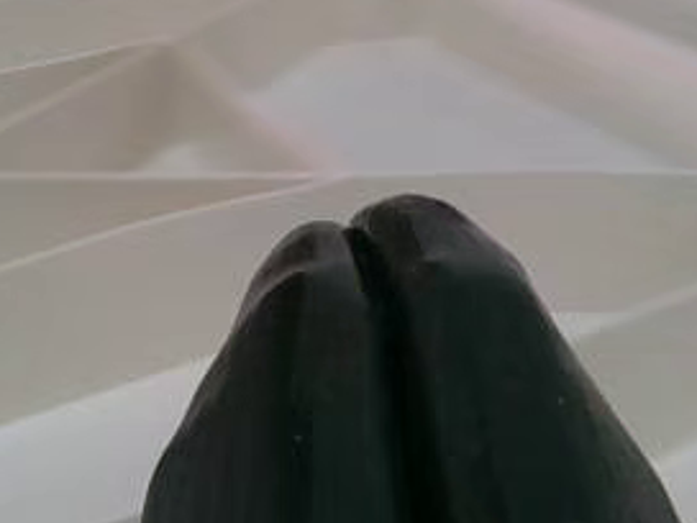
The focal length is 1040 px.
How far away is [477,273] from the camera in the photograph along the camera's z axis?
0.251 feet

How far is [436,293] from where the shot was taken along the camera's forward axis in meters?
0.07

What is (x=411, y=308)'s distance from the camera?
0.240 ft

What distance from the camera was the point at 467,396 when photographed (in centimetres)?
6.7

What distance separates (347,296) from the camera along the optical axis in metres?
0.07

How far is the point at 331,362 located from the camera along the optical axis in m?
0.07

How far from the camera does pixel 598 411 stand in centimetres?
7.0
